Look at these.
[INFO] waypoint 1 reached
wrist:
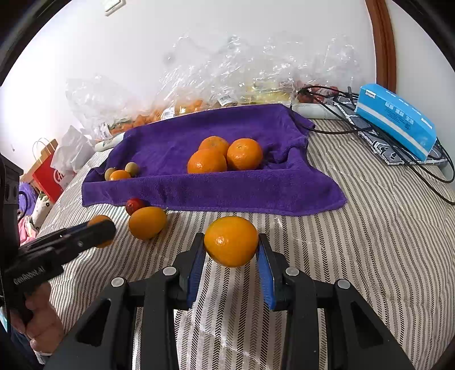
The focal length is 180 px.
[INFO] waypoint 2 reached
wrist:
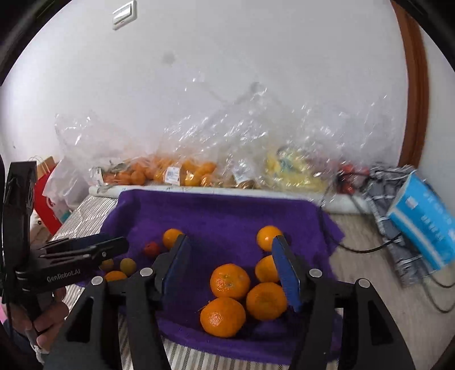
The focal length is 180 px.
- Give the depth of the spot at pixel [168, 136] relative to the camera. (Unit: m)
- In this image, the depth of the spot at pixel [168, 136] is roughly 0.36 m.
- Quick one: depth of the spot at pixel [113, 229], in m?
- In this image, the depth of the spot at pixel [113, 229] is roughly 0.25 m.
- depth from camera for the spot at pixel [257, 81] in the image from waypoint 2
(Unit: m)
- The estimated depth of the spot at pixel [257, 81] in the image from waypoint 2 from the camera is 0.32 m.
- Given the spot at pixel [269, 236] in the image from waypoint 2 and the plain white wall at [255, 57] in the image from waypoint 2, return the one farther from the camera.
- Checking the spot at pixel [269, 236] in the image from waypoint 2 against the plain white wall at [255, 57] in the image from waypoint 2, the farther from the camera turns out to be the plain white wall at [255, 57] in the image from waypoint 2.
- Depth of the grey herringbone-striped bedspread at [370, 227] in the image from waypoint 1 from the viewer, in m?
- The z-distance from the camera to the grey herringbone-striped bedspread at [370, 227] in the image from waypoint 1 is 0.12 m.
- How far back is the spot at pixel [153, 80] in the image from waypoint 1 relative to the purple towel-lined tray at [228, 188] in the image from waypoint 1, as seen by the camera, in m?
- The depth of the spot at pixel [153, 80] in the image from waypoint 1 exceeds that of the purple towel-lined tray at [228, 188] in the image from waypoint 1 by 0.21 m.
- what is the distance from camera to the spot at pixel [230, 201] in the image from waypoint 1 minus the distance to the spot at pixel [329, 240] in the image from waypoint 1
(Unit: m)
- Relative to the spot at pixel [329, 240] in the image from waypoint 1, the spot at pixel [230, 201] in the image from waypoint 1 is further back by 0.04 m.
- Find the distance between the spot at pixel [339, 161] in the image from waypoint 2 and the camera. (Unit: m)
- The camera is separated from the spot at pixel [339, 161] in the image from waypoint 2 by 0.26 m.
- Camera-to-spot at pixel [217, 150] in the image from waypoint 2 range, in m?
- The scene depth at the spot at pixel [217, 150] in the image from waypoint 2 is 0.36 m.
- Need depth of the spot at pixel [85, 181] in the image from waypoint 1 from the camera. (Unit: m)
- The camera is separated from the spot at pixel [85, 181] in the image from waypoint 1 by 0.23 m.
